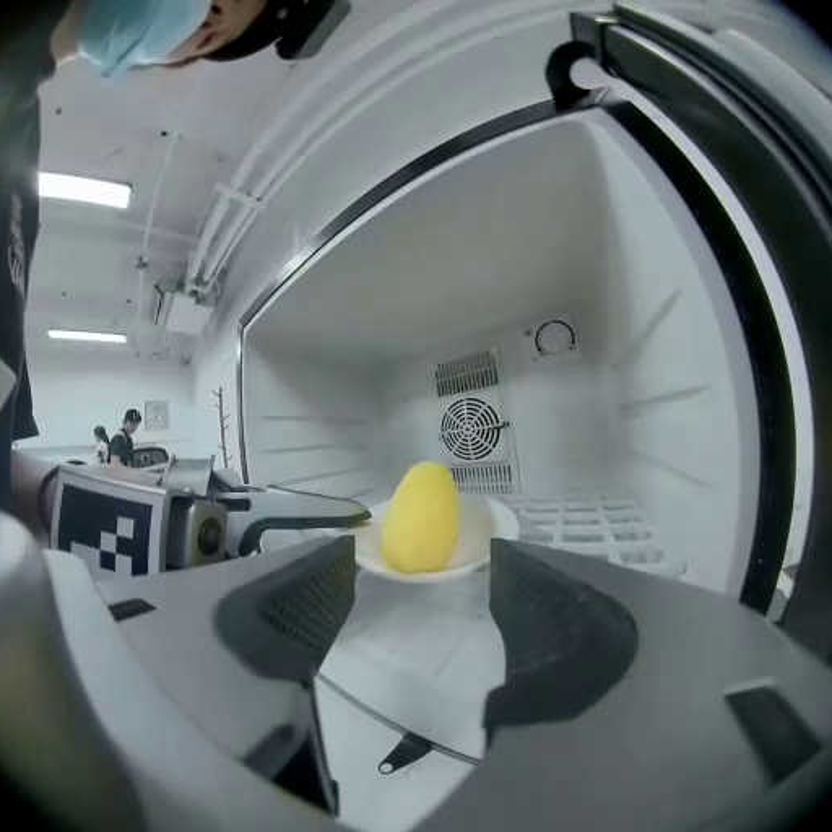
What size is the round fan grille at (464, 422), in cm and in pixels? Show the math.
Physical size ≈ 8.2 cm
Edges: (449, 407), (492, 450)
Apparent size = √((492 - 449)² + (450 - 407)²) = 61 px
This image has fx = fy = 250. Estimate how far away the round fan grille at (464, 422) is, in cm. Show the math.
Distance = focal length · physical size / apparent size = 250 · 8.2 / 61 = 33.6 cm
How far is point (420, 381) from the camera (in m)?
0.36
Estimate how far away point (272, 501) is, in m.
0.14
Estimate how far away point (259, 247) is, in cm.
179.2
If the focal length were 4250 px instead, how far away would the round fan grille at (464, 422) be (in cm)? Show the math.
Distance = focal length · physical size / apparent size = 4250 · 8.2 / 61 = 571.3 cm
